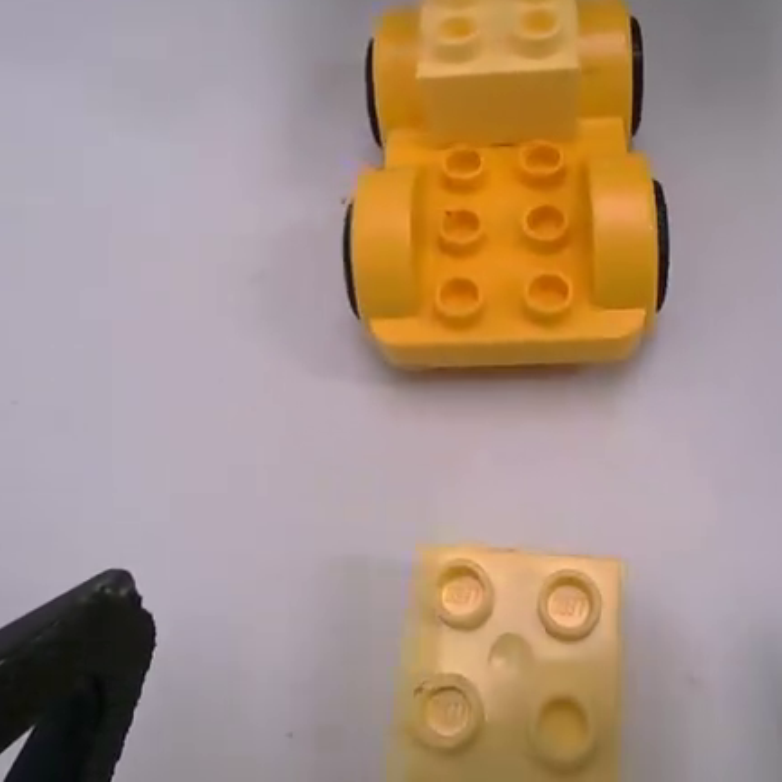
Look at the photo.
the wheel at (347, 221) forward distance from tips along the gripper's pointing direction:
6.3 cm
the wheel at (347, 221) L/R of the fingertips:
left
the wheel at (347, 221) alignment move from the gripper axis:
2.5 cm to the left; 3.6 cm up
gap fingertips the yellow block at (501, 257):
6.7 cm
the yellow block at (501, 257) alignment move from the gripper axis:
0.5 cm to the right; 3.0 cm up
